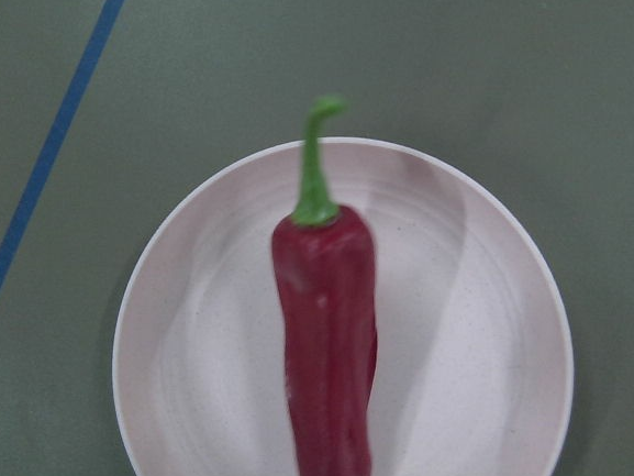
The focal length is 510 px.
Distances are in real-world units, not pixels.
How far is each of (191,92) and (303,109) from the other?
2.43 inches

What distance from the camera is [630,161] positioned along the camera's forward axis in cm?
23.3

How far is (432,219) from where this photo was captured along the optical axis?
0.235 meters

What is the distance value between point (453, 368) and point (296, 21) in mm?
191

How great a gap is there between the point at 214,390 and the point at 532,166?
7.36 inches

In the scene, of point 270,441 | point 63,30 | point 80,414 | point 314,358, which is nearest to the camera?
point 314,358

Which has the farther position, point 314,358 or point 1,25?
point 1,25

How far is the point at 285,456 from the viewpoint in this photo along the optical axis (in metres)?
0.242

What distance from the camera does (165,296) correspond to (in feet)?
0.813

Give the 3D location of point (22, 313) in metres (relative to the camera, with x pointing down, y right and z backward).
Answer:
(0.041, -0.158, -0.276)

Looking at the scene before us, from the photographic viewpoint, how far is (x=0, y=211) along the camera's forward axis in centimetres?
28.3

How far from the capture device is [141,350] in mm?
242

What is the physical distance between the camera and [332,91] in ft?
0.850

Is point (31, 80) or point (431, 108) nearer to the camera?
point (431, 108)

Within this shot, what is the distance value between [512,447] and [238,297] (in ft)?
0.461

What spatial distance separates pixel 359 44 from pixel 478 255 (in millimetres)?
122

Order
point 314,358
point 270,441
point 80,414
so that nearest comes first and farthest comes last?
1. point 314,358
2. point 270,441
3. point 80,414

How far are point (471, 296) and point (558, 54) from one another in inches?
4.88

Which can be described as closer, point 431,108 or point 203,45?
point 431,108

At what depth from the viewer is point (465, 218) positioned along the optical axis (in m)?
0.226

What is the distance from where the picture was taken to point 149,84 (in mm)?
276

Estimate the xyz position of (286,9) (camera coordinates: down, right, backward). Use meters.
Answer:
(-0.120, -0.016, -0.267)

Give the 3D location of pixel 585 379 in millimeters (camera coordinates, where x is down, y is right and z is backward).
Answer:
(64, 122, -229)
